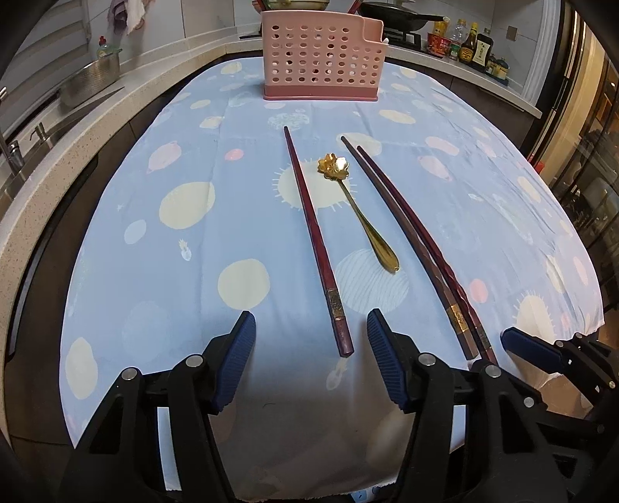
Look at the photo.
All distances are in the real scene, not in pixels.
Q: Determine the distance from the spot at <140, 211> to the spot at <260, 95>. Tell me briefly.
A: About 25.9 centimeters apart.
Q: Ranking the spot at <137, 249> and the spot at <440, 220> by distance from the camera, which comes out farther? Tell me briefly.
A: The spot at <440, 220> is more distant.
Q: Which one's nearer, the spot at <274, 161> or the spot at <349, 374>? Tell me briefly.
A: The spot at <349, 374> is nearer the lens.
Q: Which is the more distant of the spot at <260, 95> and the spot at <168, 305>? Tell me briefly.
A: It's the spot at <260, 95>.
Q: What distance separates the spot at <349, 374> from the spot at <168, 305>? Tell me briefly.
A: Straight line: 11.8 centimeters.
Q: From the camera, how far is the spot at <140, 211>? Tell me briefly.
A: It's 17.3 centimeters away.
